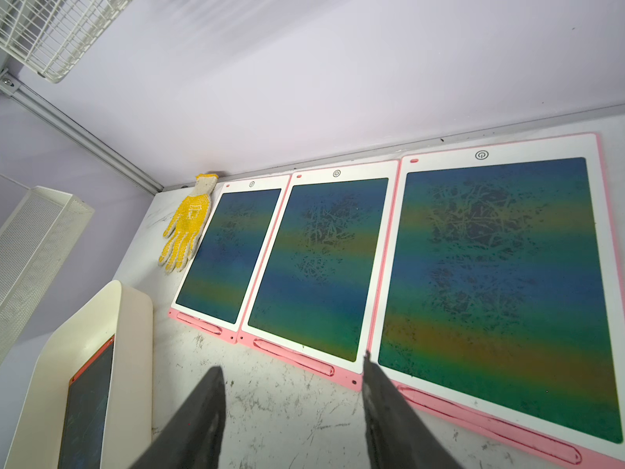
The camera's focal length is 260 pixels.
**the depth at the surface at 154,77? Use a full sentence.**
The estimated depth of the surface at 154,77 from the camera is 0.430 m.

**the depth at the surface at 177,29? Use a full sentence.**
The estimated depth of the surface at 177,29 from the camera is 0.350 m.

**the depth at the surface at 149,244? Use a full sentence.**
The estimated depth of the surface at 149,244 from the camera is 0.639 m.

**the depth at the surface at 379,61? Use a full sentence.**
The estimated depth of the surface at 379,61 from the camera is 0.332 m.

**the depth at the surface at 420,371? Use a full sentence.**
The estimated depth of the surface at 420,371 from the camera is 0.273 m.

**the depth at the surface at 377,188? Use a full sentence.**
The estimated depth of the surface at 377,188 from the camera is 0.396 m.

